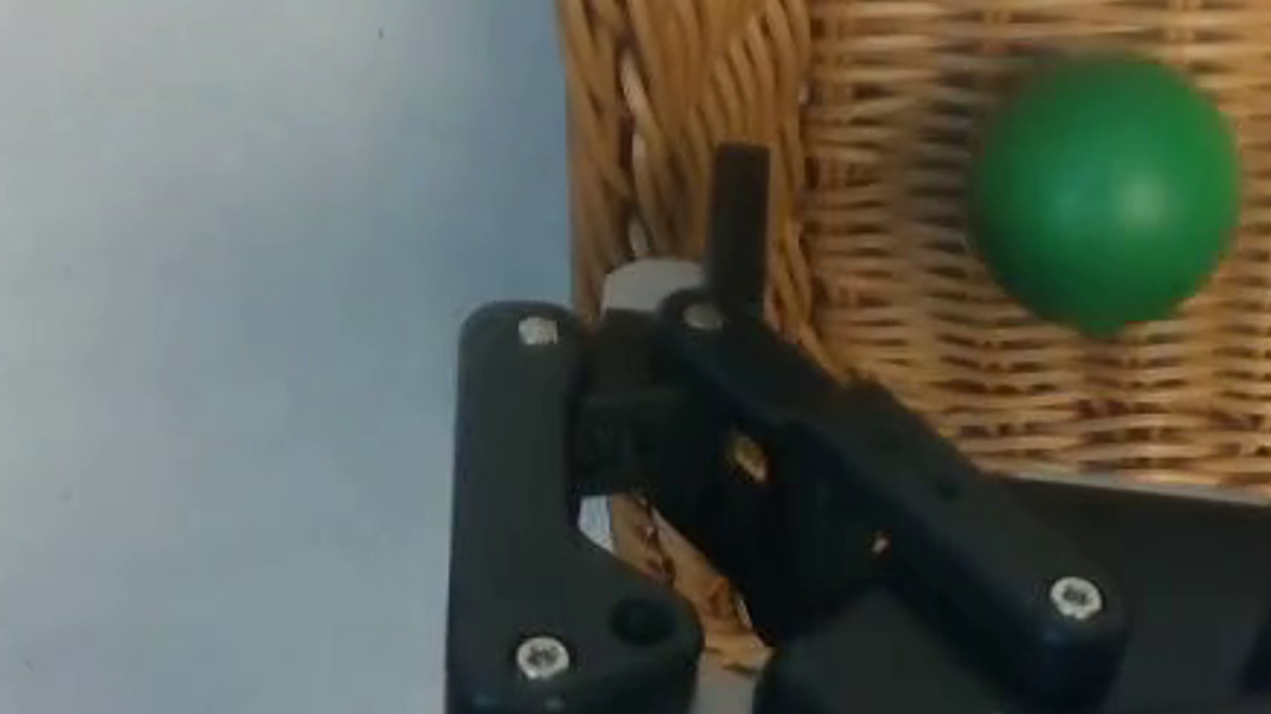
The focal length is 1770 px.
the green ball grip opening:
44 millimeters
